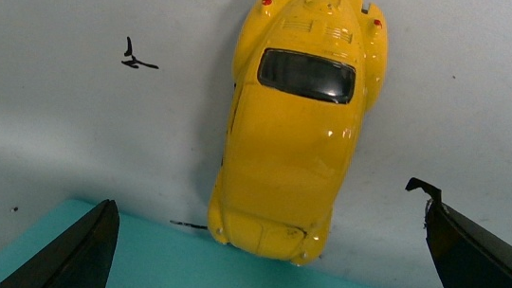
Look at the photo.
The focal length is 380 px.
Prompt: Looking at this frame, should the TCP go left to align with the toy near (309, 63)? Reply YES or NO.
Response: NO.

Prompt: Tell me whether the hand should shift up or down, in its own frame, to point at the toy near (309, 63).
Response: up

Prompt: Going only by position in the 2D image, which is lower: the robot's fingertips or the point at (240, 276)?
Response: The point at (240, 276).

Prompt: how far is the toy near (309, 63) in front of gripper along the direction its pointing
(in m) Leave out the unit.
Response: 0.018

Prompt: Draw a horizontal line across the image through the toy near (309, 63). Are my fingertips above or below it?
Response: Below.

